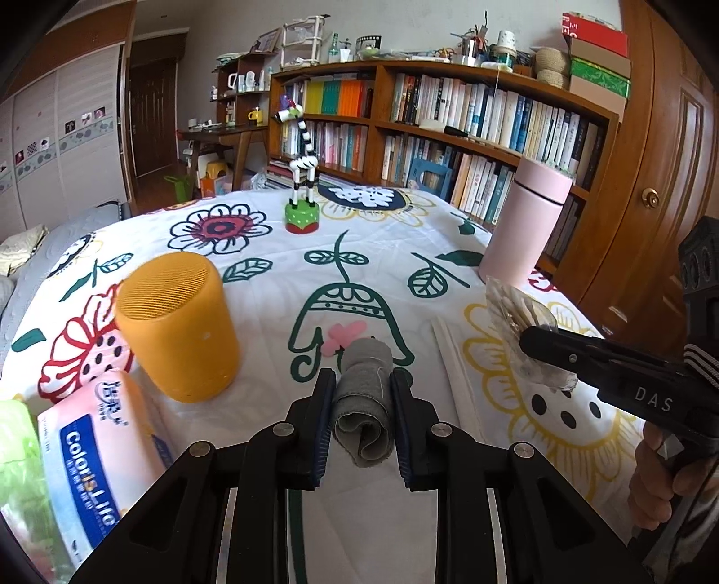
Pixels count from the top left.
In this image, the depth of the tablecloth at (x=382, y=252) is roughly 33 centimeters.
In camera coordinates, the spot at pixel (x=518, y=239) has a depth of 26 centimeters.
The spot at pixel (x=315, y=401) and the tablecloth at (x=382, y=252) sit about 26 centimeters from each other.
In the comparison between the striped zebra toy at (x=302, y=198) and the yellow speaker at (x=178, y=324), the closer to the camera is the yellow speaker.
